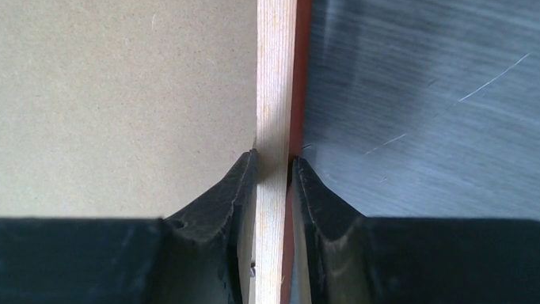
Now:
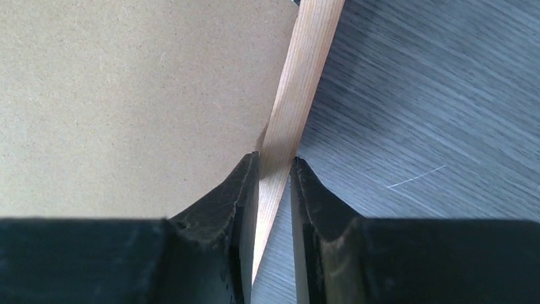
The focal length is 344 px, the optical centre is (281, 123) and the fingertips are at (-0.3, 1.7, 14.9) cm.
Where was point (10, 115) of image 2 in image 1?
[50, 109]
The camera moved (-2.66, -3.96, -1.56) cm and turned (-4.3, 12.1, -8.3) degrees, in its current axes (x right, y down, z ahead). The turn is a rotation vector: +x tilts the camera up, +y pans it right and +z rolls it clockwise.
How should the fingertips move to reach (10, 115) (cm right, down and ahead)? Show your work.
Same point in image 1: (50, 109)
Lens distortion: small
Without the rotation = (50, 109) rotated by (4.3, -12.1, 8.3) degrees = (-70, 32)
Disparity in y = 32 - 115 = -83 px
Pixels from centre = 32 - 123 = -91 px
Depth = (focal length * move down - pixels from centre * move ahead) / disparity = (344 * (-3.96) - (-91) * (-1.56)) / (-83) = (-1362.24 - 141.96) / (-83) = -1504.2 / (-83) = 18.1 cm
Right of the camera ~ -14.5 cm
Down from the camera ~ -0.5 cm
Offset = (right, down, depth) - fingertips = (-14.5, -0.5, 18.1) - (-0.3, 1.7, 14.9) = (-14.2, -2.2, 3.2) cm
Between the fingers? no
